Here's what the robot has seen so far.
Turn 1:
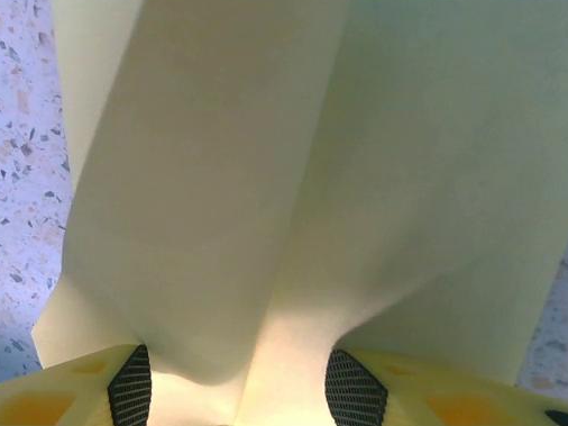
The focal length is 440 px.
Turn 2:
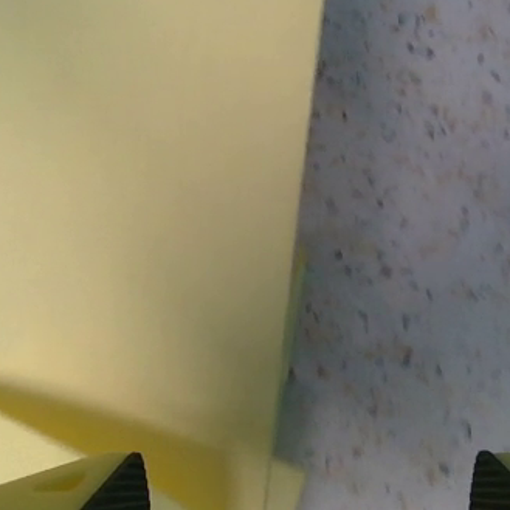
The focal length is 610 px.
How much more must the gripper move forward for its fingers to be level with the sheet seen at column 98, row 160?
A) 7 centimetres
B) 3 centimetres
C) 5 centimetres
C
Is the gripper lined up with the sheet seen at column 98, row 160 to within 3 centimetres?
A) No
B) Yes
A
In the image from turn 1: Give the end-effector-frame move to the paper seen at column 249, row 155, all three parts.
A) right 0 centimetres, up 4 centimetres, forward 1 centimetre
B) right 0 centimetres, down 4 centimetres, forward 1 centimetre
A
